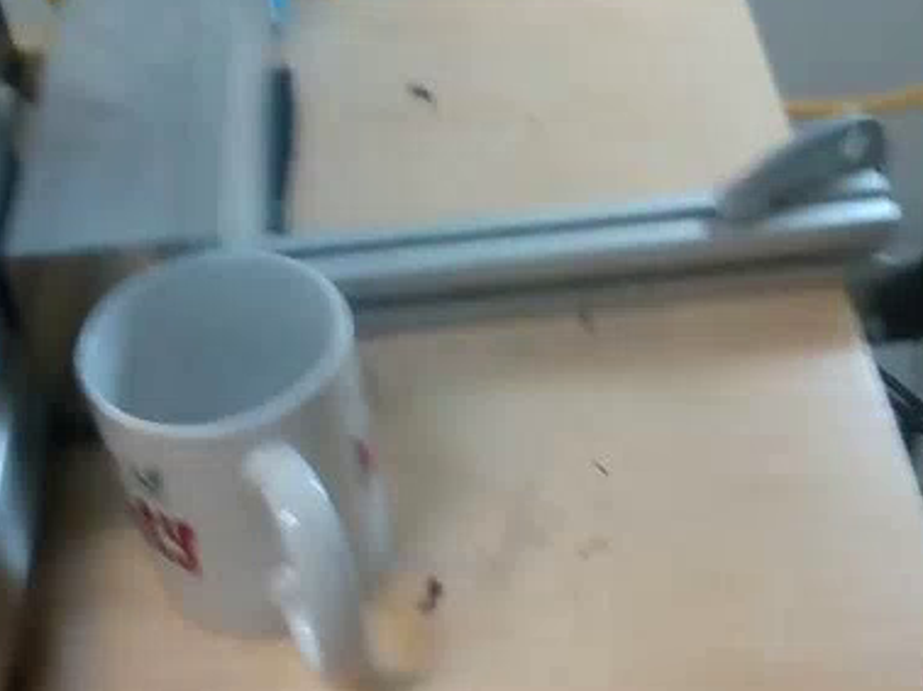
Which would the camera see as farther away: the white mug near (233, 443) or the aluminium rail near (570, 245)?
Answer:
the aluminium rail
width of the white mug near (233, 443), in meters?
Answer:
0.077 m
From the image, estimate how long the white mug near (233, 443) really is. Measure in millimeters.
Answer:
123 mm
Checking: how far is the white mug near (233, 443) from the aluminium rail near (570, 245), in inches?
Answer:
7.7 in
